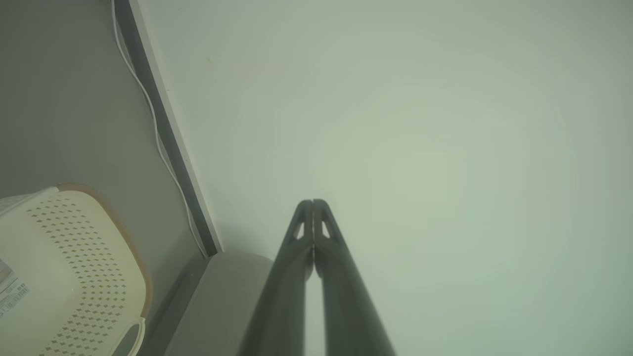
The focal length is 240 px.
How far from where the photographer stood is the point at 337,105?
2.147 feet

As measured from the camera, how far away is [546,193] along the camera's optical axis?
744mm

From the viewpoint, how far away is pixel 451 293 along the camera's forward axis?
0.994 meters

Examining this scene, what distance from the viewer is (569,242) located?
821 mm

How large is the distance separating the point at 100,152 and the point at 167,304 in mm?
466

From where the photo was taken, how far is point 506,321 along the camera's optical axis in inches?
41.53

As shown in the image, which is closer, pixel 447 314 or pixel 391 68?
pixel 391 68

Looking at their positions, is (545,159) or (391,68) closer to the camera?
(391,68)

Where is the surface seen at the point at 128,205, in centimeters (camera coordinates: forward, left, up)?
(58.2, 48.2, -4.2)

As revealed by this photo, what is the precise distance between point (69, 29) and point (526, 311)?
1763 mm

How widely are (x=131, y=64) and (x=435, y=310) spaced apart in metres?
1.417

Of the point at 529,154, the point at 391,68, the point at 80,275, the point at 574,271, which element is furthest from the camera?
the point at 574,271

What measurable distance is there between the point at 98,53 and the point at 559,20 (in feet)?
3.546

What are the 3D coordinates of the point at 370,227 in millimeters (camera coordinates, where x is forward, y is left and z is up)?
(858, -183, -136)

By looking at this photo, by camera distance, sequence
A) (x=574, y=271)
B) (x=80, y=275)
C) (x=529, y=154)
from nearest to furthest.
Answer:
(x=80, y=275) < (x=529, y=154) < (x=574, y=271)

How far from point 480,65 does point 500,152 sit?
0.871 feet

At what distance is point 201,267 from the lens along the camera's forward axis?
0.771 meters

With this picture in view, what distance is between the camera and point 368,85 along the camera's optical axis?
625 mm

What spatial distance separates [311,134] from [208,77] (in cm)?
31.8

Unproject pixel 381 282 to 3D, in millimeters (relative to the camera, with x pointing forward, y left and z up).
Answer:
(992, -256, -387)

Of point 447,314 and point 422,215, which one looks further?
point 447,314

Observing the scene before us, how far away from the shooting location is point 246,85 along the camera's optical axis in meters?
0.638

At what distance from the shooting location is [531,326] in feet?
3.467
